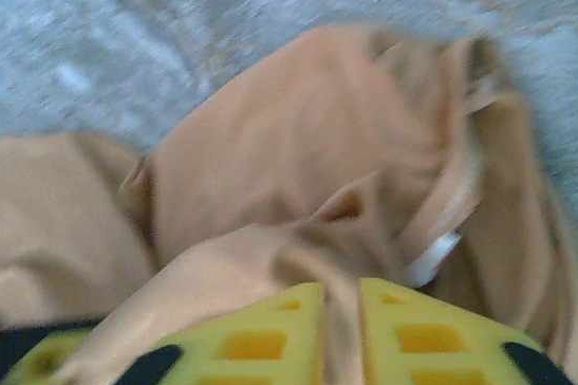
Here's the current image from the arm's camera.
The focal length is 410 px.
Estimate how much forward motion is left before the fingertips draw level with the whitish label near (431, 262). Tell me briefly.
Approximately 4.8cm.
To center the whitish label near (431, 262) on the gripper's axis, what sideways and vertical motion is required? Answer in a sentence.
You'd move 3.3cm to the right and 3.1cm down.
